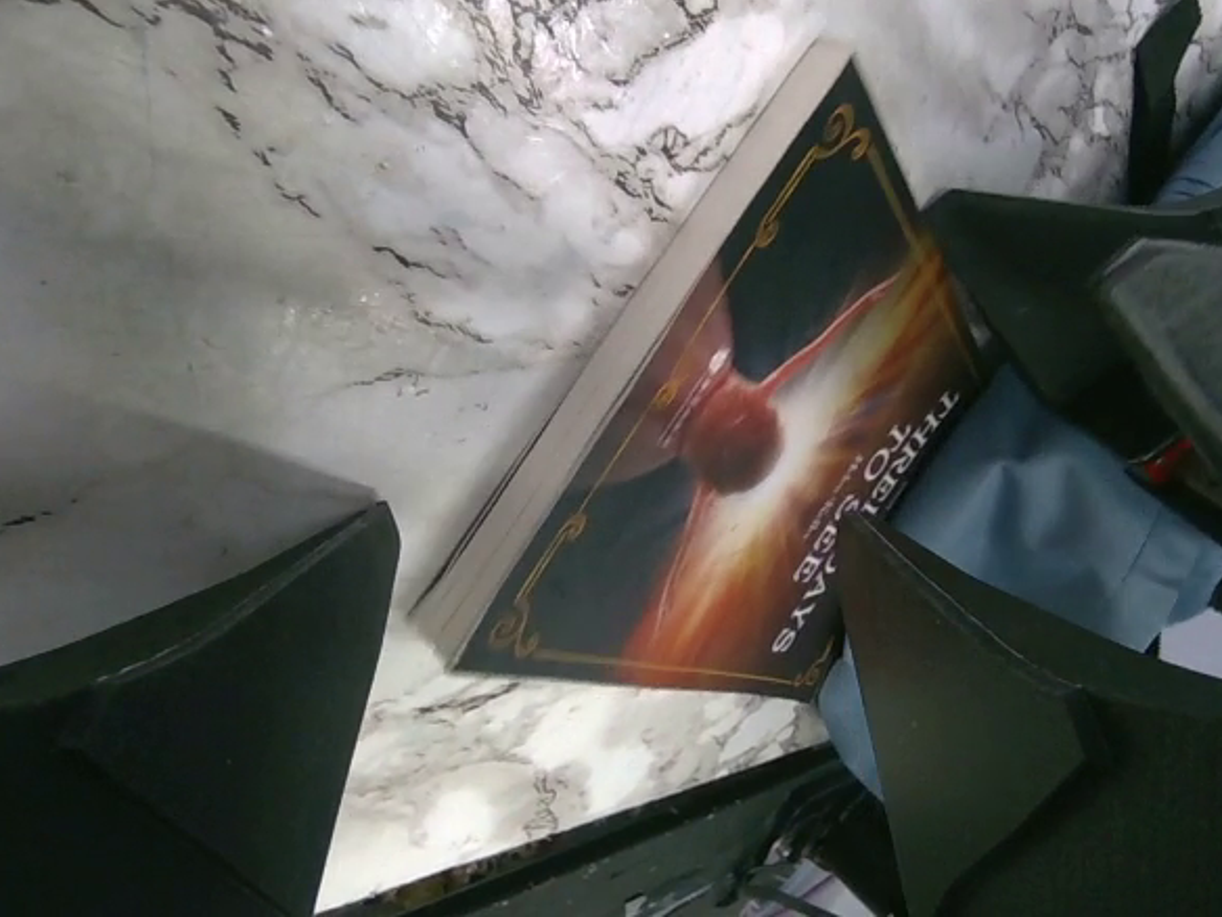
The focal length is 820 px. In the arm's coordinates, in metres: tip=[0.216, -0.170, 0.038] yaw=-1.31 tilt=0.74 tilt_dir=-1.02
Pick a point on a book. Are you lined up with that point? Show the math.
Book: pixel (695, 457)
Where the gripper would land if lowered straight down: (520, 449)
Offset right in the picture ≈ 0.041 m
Offset up in the picture ≈ -0.020 m
Picture right, in the arm's axes = (cos(yaw), sin(yaw)) = (cos(-1.31), sin(-1.31)) = (0.258, -0.966)
Picture up, in the arm's axes = (-sin(yaw), cos(yaw)) = (0.966, 0.258)
Move = offset right × picture right + offset up × picture up = 0.041 × (0.258, -0.966) + (-0.020) × (0.966, 0.258) = (-0.009, -0.045) m
Goal = tip + move = (0.216, -0.170) + (-0.009, -0.045) = (0.207, -0.215) m
Length of the move = √((-0.009)² + (-0.045)²) = 0.046 m
Lined up (within 0.02 m)? 0.046 ≥ 0.02, so no
